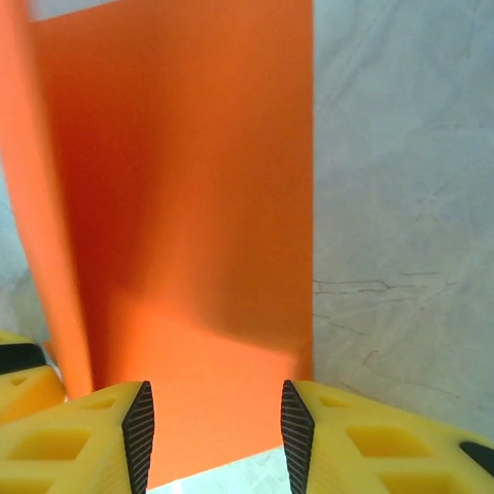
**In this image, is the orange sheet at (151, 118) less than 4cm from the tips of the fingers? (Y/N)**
N

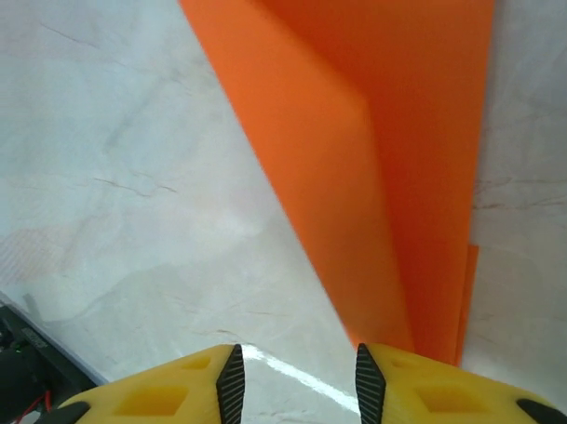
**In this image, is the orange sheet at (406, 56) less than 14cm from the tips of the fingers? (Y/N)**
Y

